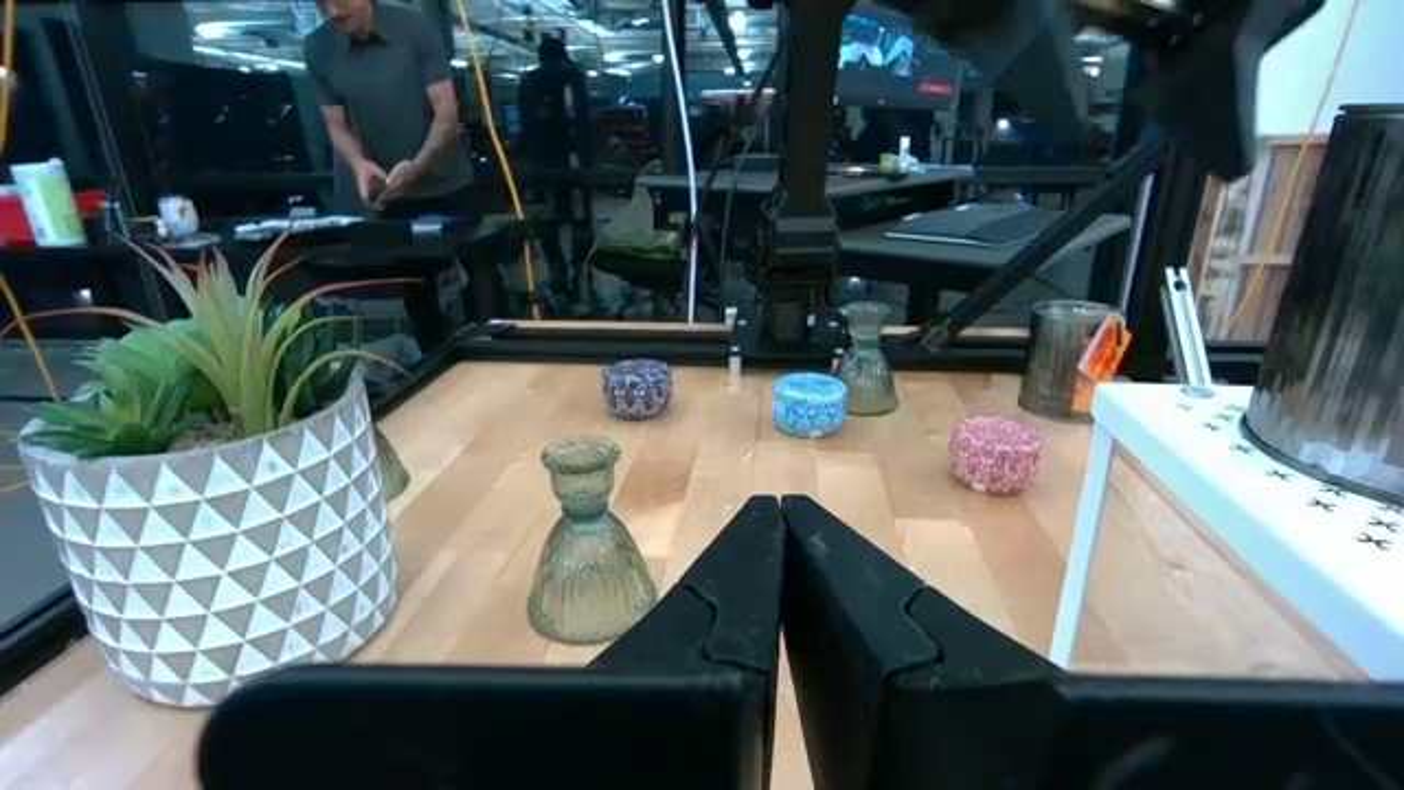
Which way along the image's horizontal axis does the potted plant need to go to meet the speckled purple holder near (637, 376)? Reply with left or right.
Right.

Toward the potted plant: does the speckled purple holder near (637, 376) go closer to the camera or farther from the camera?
Closer.

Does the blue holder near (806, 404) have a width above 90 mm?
No.

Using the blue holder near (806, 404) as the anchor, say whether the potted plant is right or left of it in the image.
Left.

